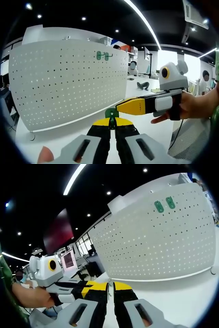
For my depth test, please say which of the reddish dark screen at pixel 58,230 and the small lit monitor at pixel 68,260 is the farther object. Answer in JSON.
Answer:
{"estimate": "small lit monitor"}
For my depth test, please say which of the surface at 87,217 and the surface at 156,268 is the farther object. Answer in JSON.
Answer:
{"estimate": "surface at 87,217"}
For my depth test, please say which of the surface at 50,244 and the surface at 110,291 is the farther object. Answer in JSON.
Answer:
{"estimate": "surface at 50,244"}
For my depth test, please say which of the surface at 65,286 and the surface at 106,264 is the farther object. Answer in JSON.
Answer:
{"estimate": "surface at 106,264"}
